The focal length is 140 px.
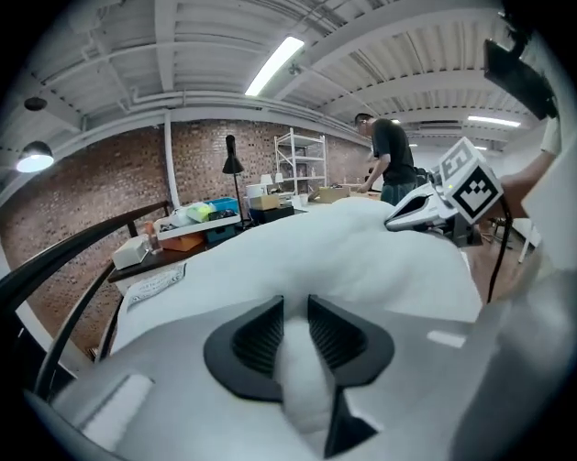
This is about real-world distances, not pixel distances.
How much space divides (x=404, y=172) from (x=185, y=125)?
3.319 meters

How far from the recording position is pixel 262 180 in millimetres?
2212

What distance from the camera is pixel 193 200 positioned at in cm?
227.6

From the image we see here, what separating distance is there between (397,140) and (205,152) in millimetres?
2883

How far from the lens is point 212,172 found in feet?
7.708

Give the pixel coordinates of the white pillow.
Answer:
(344, 255)

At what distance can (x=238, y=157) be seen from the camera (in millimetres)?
2543

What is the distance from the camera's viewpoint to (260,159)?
2805 mm

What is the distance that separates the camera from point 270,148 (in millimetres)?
2845

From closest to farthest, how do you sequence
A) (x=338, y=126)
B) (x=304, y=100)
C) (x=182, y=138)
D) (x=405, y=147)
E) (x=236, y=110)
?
(x=405, y=147) → (x=182, y=138) → (x=236, y=110) → (x=304, y=100) → (x=338, y=126)

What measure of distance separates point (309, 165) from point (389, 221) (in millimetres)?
3764

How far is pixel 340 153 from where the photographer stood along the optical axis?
4108 millimetres

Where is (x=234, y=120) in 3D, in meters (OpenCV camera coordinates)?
(-1.106, -2.219, 2.267)

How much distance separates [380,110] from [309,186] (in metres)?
3.173

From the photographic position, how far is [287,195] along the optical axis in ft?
8.347

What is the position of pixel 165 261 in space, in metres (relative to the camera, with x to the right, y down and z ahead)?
(-0.543, 0.140, 0.495)

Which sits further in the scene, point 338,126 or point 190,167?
point 338,126

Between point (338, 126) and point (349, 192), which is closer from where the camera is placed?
point (349, 192)
